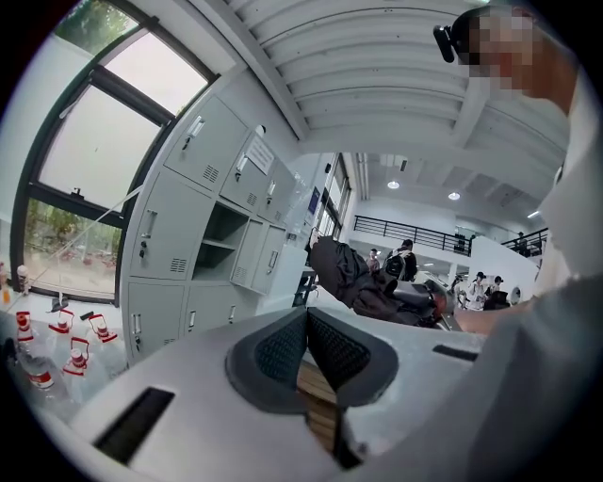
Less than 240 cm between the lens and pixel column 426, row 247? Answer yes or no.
no
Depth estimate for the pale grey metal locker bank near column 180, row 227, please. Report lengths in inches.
19.9
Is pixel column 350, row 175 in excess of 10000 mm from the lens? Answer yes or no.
no
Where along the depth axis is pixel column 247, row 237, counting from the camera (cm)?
84.9
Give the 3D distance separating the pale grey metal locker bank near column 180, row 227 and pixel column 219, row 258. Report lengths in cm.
46.6
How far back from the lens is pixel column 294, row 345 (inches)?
3.3
